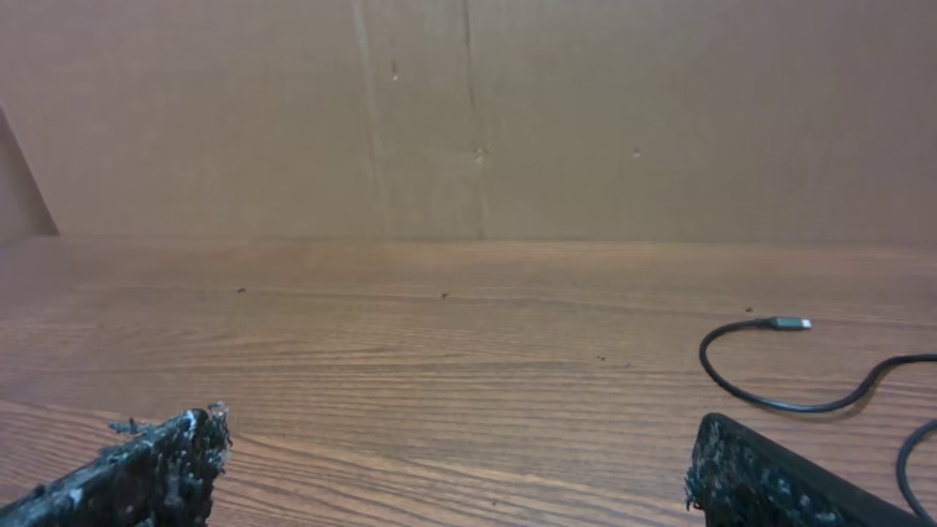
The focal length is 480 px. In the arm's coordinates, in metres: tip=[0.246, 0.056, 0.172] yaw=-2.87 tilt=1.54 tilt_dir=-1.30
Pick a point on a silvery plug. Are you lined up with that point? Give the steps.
Silvery plug: pixel (792, 324)
Spot straight below the gripper: below the picture
Offset right in the picture ≈ 0.267 m
Offset up in the picture ≈ 0.277 m
Picture right, in the arm's axes = (cos(yaw), sin(yaw)) = (cos(-2.87), sin(-2.87)) = (-0.963, -0.268)
Picture up, in the arm's axes = (-sin(yaw), cos(yaw)) = (0.268, -0.963)
Move = offset right * picture right + offset up * picture up = 0.267 * (-0.963, -0.268) + 0.277 * (0.268, -0.963) = (-0.183, -0.338) m
Goal = tip + move = (0.246, 0.056) + (-0.183, -0.338) = (0.063, -0.282) m
Length of the move = sqrt((-0.183)^2 + (-0.338)^2) = 0.384 m
Lined up (within 0.02 m)? 0.384 >= 0.02, so no
